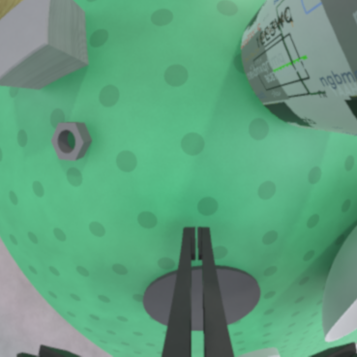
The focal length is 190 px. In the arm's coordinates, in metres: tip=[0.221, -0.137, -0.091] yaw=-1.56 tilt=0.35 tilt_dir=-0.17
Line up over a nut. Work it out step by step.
Nut: at (64, 143)
Going straight down, the gripper lands at: (195, 222)
Offset right in the picture: about -0.072 m
Offset up in the picture: about 0.050 m
Picture right, in the arm's axes = (cos(yaw), sin(yaw)) = (cos(-1.56), sin(-1.56)) = (0.011, -1.000)
Picture up, in the arm's axes = (-sin(yaw), cos(yaw)) = (1.000, 0.011)
Move = offset right * picture right + offset up * picture up = -0.072 * (0.011, -1.000) + 0.050 * (1.000, 0.011) = (0.049, 0.073) m
New position = tip + move = (0.221, -0.137) + (0.049, 0.073) = (0.270, -0.064) m
Length of the move = sqrt(0.049^2 + 0.073^2) = 0.088 m
Lined up before the move (within 0.02 m)? 0.088 >= 0.02, so no
